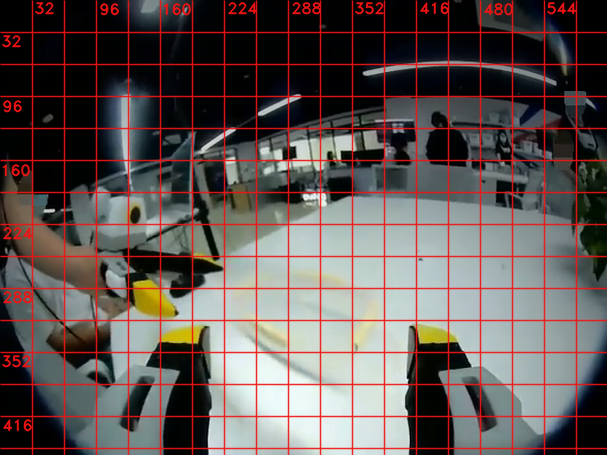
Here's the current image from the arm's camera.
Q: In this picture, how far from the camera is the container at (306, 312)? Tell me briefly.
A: Approximately 31.1 cm.
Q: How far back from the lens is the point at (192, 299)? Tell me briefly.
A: The point at (192, 299) sits about 37.8 cm away.
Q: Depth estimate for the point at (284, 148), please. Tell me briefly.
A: Roughly 461.7 cm from the viewpoint.
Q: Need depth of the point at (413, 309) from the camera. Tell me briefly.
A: Around 26.5 cm.
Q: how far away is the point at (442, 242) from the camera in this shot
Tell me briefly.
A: It's about 43.9 cm away.
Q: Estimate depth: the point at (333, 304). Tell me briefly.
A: I'd estimate 32.1 cm.
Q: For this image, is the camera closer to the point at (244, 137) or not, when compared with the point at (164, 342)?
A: Nope.
